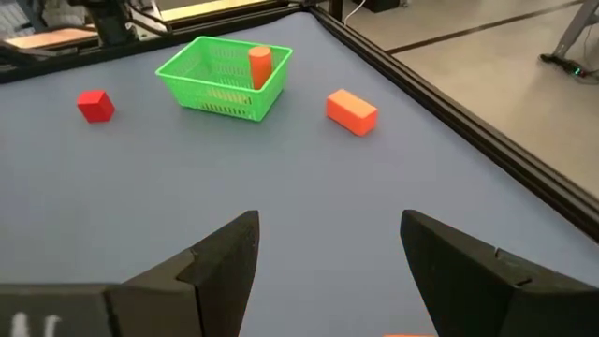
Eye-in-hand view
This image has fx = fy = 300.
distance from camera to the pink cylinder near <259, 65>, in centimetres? 40.1 cm.
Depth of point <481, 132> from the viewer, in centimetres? 35.0 cm.
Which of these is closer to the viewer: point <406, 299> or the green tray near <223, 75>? Point <406, 299>.
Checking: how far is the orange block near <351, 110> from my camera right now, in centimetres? 35.9 cm.
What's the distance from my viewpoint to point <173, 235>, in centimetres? 28.3 cm.
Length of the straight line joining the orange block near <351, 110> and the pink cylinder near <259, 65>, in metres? 0.140 m.
